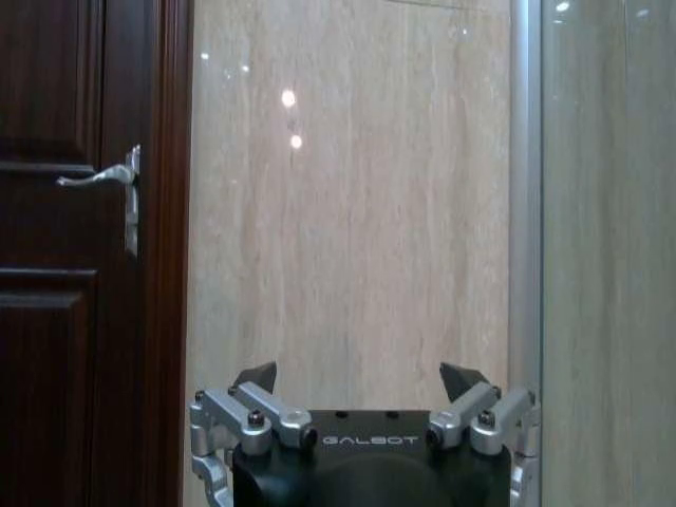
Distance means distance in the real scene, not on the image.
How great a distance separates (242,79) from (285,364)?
1.148 ft

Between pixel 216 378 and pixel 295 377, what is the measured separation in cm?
12.4

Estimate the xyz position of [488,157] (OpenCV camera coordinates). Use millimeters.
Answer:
(254, -131, 591)

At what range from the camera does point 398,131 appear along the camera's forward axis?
57.3 cm

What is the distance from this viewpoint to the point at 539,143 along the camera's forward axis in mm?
562

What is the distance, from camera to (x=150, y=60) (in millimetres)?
523

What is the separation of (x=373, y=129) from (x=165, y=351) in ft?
1.365

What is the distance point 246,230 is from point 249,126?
12.6cm

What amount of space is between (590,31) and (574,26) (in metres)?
0.036

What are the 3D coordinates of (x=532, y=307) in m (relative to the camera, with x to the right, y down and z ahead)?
(0.311, 0.061, 0.553)

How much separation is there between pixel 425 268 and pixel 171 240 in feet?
1.318

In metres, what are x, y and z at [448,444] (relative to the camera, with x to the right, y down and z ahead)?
(0.041, 0.053, 0.130)

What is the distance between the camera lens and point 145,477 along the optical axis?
49.6 cm

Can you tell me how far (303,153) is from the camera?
55.4cm

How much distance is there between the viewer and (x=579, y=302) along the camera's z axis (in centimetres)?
60.5

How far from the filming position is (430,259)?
576 millimetres

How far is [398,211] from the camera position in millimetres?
571

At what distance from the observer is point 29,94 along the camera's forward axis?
60.6cm
